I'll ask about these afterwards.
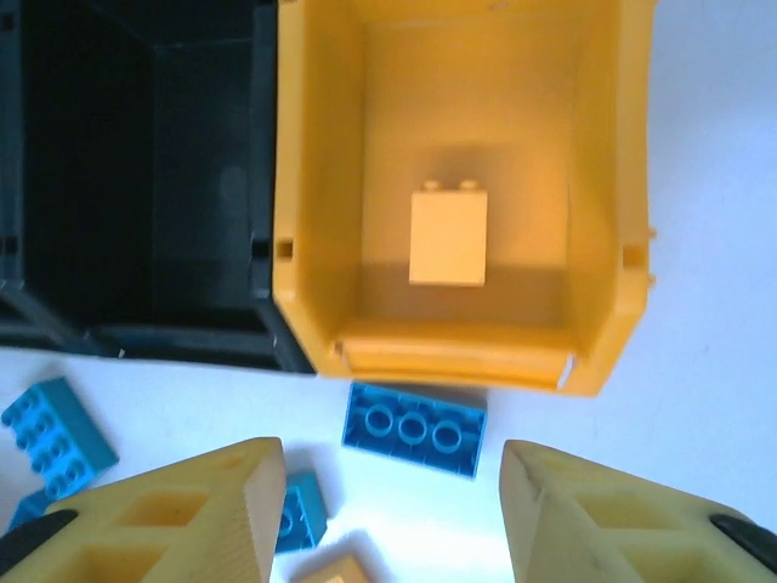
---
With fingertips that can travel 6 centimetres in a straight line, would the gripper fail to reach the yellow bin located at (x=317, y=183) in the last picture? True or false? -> true
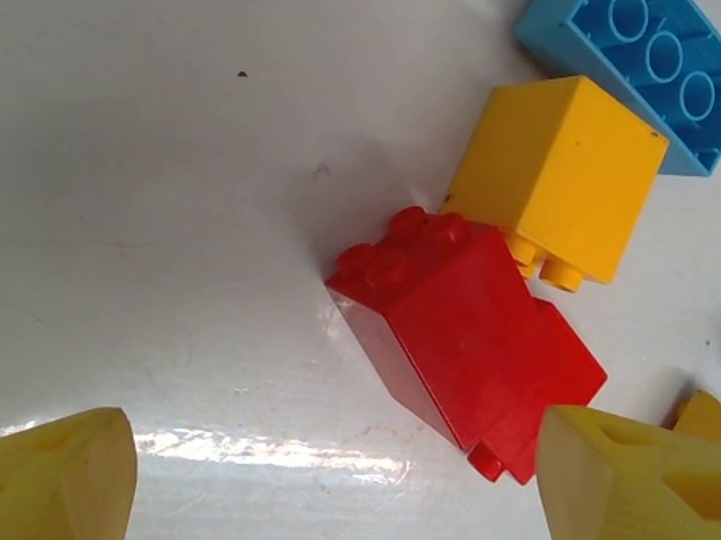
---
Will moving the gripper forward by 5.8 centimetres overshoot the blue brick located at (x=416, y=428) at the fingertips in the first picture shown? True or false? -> false
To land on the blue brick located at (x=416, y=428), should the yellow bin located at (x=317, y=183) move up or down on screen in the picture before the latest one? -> down
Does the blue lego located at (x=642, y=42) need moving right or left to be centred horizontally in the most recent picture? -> left
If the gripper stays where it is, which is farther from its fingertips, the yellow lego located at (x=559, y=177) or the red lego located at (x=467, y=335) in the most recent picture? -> the yellow lego
